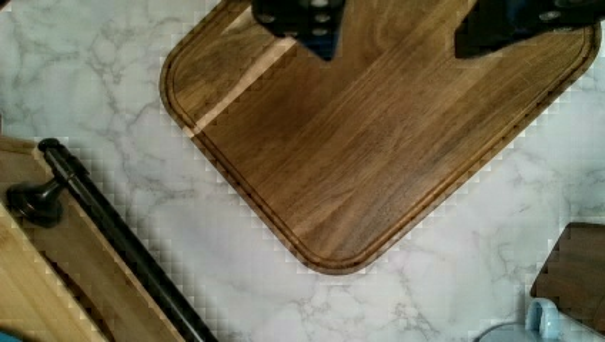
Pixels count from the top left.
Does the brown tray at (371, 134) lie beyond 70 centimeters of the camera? no
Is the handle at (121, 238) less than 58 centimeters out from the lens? yes
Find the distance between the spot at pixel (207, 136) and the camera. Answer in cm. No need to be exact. Estimated at 47 centimeters.
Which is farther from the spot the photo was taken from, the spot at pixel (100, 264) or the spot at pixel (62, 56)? The spot at pixel (62, 56) lies farther out.
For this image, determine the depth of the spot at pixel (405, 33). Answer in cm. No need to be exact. 46 centimeters from the camera.
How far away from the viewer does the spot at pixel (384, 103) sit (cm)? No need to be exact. Roughly 45 centimeters from the viewpoint.
